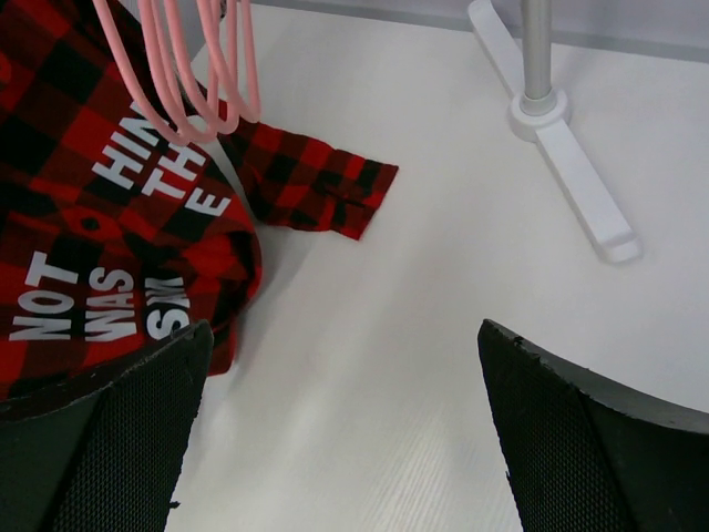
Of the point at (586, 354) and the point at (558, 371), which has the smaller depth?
the point at (558, 371)

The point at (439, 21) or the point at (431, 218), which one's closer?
the point at (431, 218)

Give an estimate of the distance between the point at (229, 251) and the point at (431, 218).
21.2 cm

